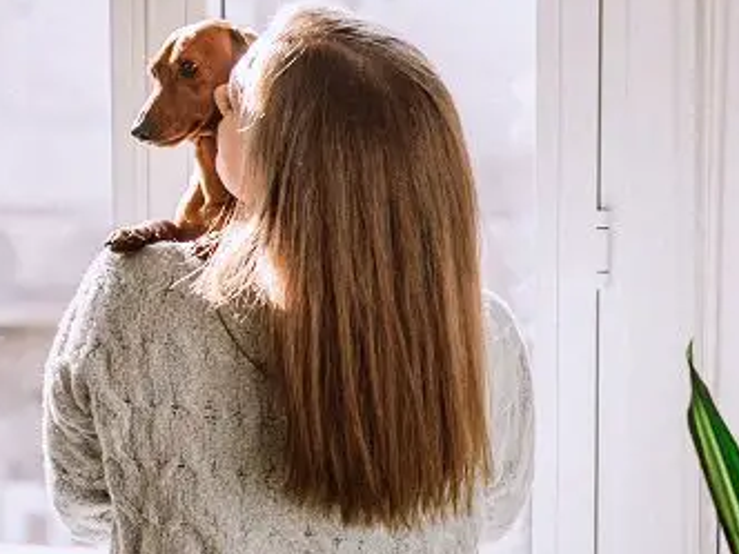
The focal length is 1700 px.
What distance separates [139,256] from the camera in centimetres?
134

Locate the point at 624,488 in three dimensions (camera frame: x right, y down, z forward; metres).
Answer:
(0.27, 0.22, 1.78)

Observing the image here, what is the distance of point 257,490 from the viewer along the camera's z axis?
4.29 ft

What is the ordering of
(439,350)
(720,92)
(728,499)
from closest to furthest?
(728,499) < (439,350) < (720,92)

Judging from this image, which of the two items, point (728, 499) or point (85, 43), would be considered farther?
point (85, 43)

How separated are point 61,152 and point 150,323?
23.3 inches

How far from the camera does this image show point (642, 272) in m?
1.75

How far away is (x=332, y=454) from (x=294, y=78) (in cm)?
28

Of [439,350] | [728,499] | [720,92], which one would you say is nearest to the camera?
[728,499]

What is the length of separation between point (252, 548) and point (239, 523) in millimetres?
22

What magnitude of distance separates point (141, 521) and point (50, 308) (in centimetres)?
58

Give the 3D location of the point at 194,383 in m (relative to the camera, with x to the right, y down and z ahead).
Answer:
(-0.13, 0.08, 1.30)

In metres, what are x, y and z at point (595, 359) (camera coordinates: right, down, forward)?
(0.24, 0.09, 1.77)

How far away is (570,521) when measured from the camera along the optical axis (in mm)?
1795

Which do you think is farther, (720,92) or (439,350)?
(720,92)

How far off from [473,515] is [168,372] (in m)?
0.28

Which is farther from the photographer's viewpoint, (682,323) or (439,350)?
(682,323)

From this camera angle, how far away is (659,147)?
1.74 m

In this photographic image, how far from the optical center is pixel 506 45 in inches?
70.5

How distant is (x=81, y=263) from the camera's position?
1862 mm

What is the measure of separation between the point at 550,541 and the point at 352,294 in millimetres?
665

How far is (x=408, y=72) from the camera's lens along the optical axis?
1.27 m

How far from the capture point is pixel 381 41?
1.28 metres
